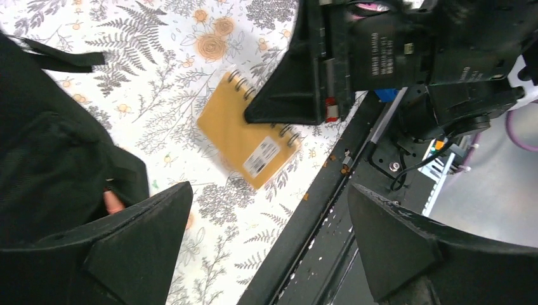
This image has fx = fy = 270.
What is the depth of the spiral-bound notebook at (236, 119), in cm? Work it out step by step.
True size ≈ 10.5 cm
Edges: (212, 94), (282, 167)
Size in pixels = √((282 − 212)² + (167 − 94)²) = 101 px
Distance = focal length × true size / size in pixels = 270 × 10.5 / 101 = 28.1 cm
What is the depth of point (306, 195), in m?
0.388
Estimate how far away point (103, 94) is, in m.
0.366
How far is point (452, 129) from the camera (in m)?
0.327
